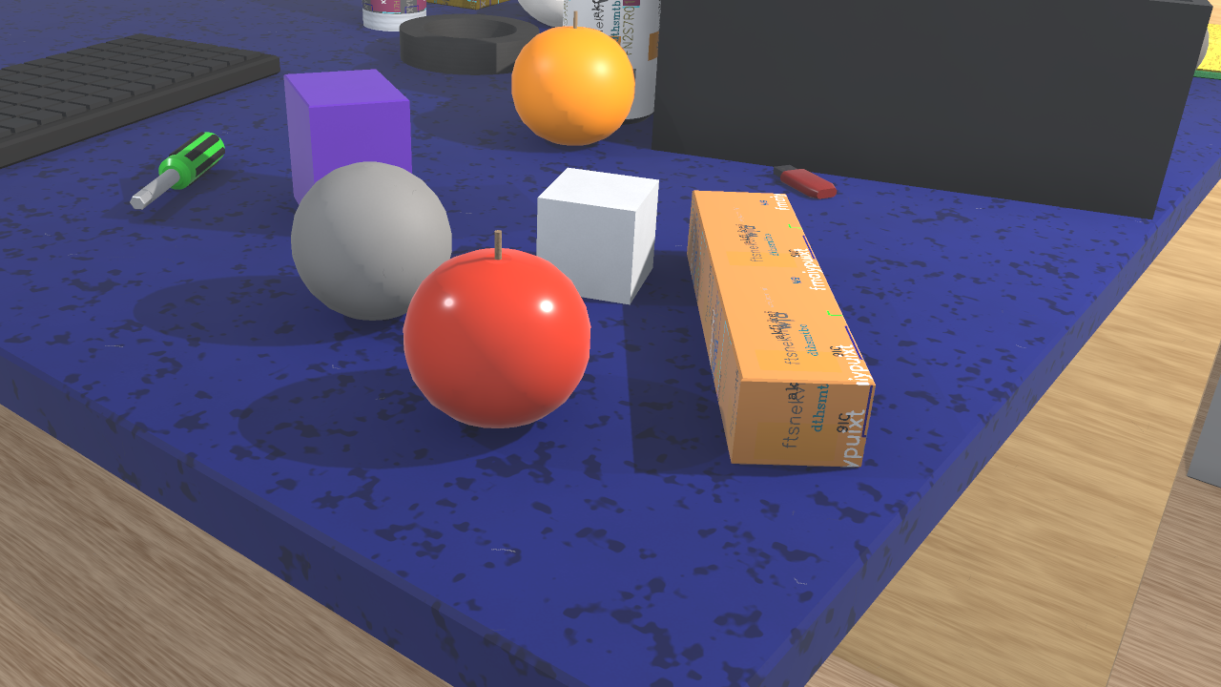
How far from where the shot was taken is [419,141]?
714 millimetres

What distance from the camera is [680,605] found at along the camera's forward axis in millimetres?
331

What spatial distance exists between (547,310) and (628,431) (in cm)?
6.1

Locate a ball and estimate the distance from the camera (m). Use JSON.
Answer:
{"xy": [369, 239], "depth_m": 0.446}

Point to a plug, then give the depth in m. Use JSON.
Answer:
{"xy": [805, 181], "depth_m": 0.658}

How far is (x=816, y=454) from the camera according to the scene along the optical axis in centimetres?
39.8

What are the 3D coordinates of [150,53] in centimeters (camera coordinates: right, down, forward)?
(-33.1, -20.8, 81.2)

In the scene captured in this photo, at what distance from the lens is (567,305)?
0.391 metres

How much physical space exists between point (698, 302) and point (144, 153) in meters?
0.366

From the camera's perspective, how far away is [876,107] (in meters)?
0.669

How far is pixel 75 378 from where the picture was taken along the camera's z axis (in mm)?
431

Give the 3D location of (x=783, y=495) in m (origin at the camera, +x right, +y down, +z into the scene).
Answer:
(0.059, 0.052, 0.384)

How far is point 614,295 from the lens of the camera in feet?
1.684

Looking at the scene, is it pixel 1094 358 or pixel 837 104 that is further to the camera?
pixel 1094 358

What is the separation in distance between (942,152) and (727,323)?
1.016 ft

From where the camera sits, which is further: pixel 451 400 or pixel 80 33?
pixel 80 33

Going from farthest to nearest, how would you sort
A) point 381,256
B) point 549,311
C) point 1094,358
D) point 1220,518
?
point 1220,518 > point 1094,358 > point 381,256 > point 549,311

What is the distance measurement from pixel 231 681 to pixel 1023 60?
132.2 centimetres

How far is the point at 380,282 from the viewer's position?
1.483ft
